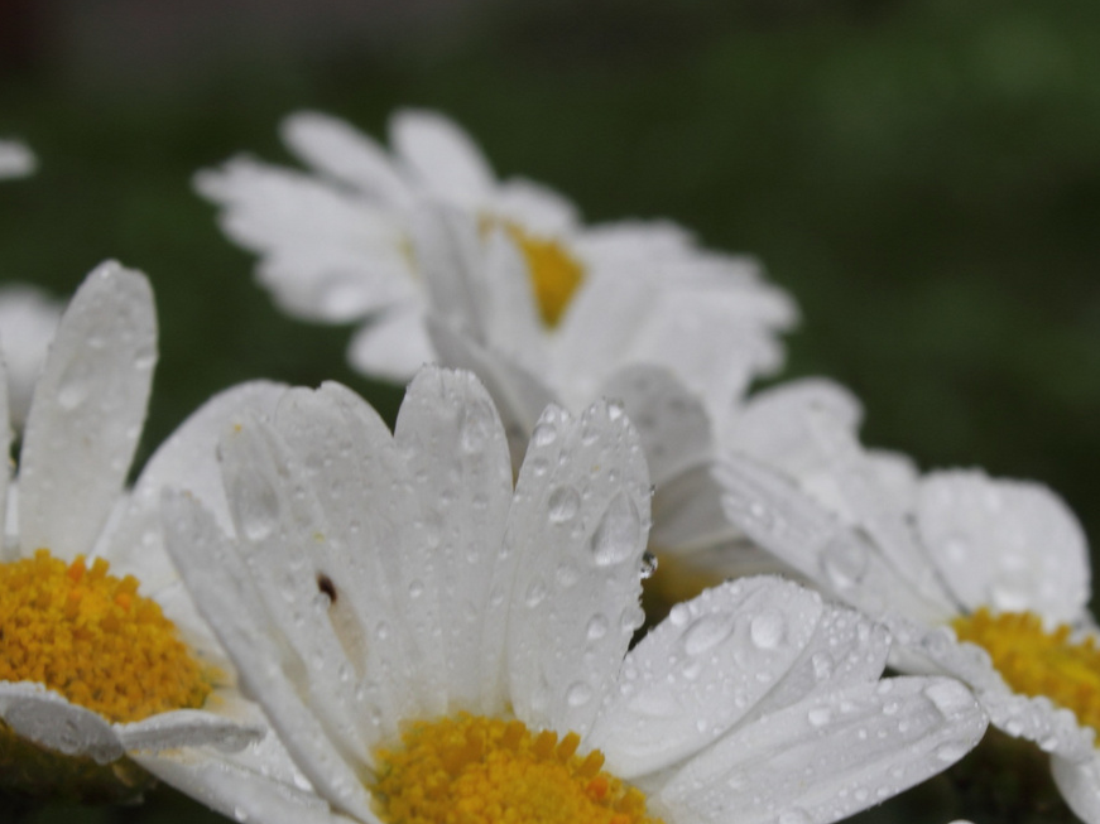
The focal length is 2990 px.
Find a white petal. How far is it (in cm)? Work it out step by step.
Position in the image: (441, 540)
Edge pixels: (437, 712), (441, 372)
Apparent size = √((441 - 437)² + (712 - 372)²) = 340 px
Real size ≈ 1.6 cm
Depth = focal length × real size / apparent size = 2990 × 1.6 / 340 = 14.1 cm
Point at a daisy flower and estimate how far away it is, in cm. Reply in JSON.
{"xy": [587, 748], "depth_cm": 14.9}
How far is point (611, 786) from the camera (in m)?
0.146
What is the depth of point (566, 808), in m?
0.142
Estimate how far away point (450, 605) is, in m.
0.144
